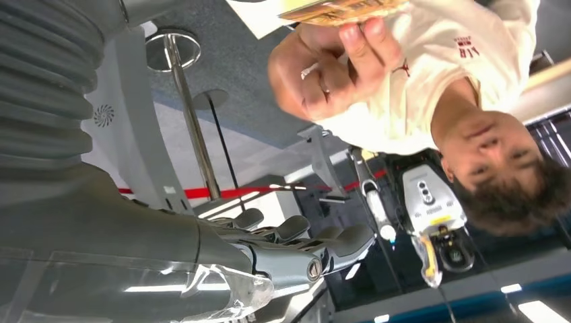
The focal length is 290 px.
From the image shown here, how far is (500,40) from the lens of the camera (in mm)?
661

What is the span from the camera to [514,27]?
665mm

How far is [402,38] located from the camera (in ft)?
2.219

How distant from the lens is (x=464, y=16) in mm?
662

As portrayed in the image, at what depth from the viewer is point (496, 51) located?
66.0 cm

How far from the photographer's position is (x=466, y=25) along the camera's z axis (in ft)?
2.172

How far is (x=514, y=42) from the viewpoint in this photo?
2.189ft

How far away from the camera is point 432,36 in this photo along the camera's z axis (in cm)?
66.4

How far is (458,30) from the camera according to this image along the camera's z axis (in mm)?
661
